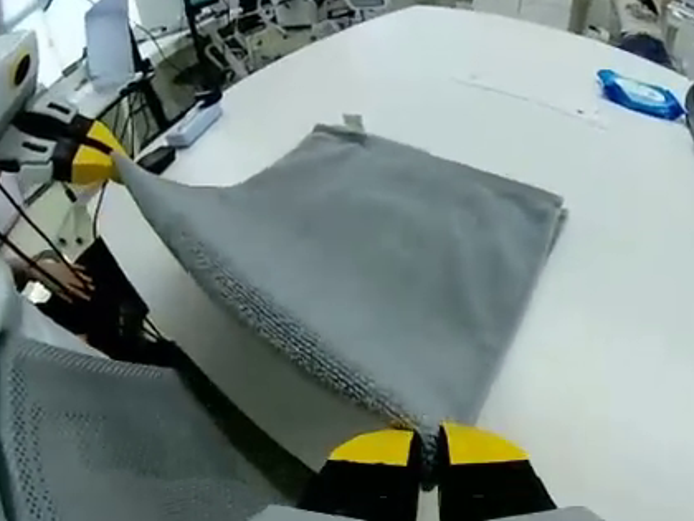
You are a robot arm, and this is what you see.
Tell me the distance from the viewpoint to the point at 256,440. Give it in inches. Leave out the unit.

9.6

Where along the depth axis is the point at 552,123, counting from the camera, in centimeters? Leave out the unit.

42.0

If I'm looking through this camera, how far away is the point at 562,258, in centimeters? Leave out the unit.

28.1

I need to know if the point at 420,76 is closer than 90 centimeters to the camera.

Yes.

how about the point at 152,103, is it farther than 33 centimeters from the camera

Yes.

